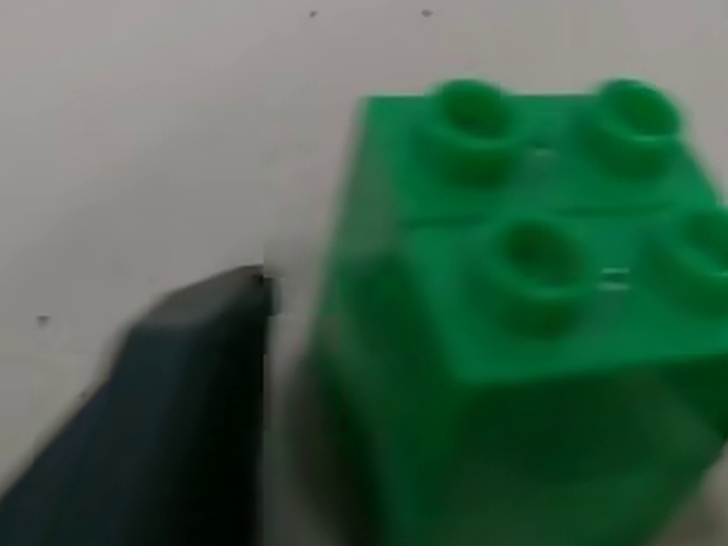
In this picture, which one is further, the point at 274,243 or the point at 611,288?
the point at 274,243

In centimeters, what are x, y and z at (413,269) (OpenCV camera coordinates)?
(0.4, 0.0, 7.6)

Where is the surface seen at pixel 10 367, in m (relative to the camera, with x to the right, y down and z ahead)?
(-0.035, 0.009, 0.097)

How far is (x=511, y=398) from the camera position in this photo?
70mm

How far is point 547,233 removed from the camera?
75 millimetres

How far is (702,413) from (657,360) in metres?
0.013

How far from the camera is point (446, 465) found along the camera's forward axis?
7.5 centimetres

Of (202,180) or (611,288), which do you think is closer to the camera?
(611,288)

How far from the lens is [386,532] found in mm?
88

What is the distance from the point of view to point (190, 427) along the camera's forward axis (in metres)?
0.073

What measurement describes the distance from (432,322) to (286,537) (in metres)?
0.031

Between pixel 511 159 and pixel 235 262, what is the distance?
0.040 meters

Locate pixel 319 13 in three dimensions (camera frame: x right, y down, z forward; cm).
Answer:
(-0.7, -4.1, 14.8)

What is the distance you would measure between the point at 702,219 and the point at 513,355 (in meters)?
0.024

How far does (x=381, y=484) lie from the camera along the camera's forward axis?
0.291ft

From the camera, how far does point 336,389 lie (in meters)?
0.099

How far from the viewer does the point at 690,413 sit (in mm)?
80

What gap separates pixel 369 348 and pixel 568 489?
2.2 cm

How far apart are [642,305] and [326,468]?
37 mm

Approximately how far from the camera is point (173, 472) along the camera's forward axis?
0.224ft
